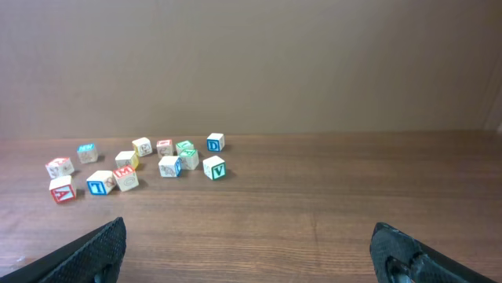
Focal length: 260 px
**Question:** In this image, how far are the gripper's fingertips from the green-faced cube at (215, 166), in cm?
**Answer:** 36.3 cm

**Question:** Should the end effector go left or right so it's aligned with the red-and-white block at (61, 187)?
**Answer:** Left

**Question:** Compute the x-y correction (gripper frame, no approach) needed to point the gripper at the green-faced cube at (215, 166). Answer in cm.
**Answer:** Left: 6.1 cm / down: 15.8 cm

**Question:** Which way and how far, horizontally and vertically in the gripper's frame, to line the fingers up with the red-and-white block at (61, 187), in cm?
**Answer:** Left: 30.9 cm / down: 17.0 cm

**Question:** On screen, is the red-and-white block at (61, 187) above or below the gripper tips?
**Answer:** Above

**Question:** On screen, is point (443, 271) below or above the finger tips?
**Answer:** Below

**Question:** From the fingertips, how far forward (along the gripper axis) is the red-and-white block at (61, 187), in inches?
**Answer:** 10.6 in

